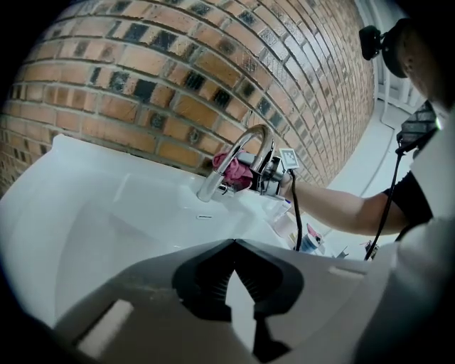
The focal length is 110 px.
Give an estimate of the distance between the faucet @ (x=266, y=143) and pixel (x=137, y=215). In m, please. Answer in a sentence.
A straight line from the faucet @ (x=266, y=143) to pixel (x=137, y=215) would be 0.304 metres long.
What distance separates pixel (x=263, y=238) from the cloth @ (x=233, y=170)? In m, please. Answer in a sentence.
A straight line from pixel (x=263, y=238) to the cloth @ (x=233, y=170) would be 0.318 metres long.
Range to pixel (x=137, y=117)? In m, please. Tell me briefly.
Along the camera's viewing axis, pixel (x=137, y=117) is 0.187 metres out.
What depth does the camera see the faucet @ (x=266, y=143) at? In m, please. Answer in a sentence.
The camera's distance to the faucet @ (x=266, y=143) comes out to 0.151 metres.
Pixel (x=225, y=222) and the cloth @ (x=233, y=170): which of them is farther from the lens? Answer in a sentence.
In terms of distance to the camera, between pixel (x=225, y=222) and the cloth @ (x=233, y=170) the larger belongs to pixel (x=225, y=222).
Let me know the depth of pixel (x=284, y=242). In m, please. Answer in a sentence.
Relative to the camera, pixel (x=284, y=242) sits at a depth of 0.402 metres.
hey which is further back, pixel (x=195, y=149) or pixel (x=263, y=238)
Answer in a sentence.
Of pixel (x=195, y=149) and pixel (x=263, y=238), the one farther from the camera is pixel (x=263, y=238).
Which one is farther, camera-wise: pixel (x=137, y=215) or pixel (x=221, y=233)? Answer in a sentence.
When pixel (x=137, y=215) and pixel (x=221, y=233) are compared by camera distance, the farther is pixel (x=221, y=233).
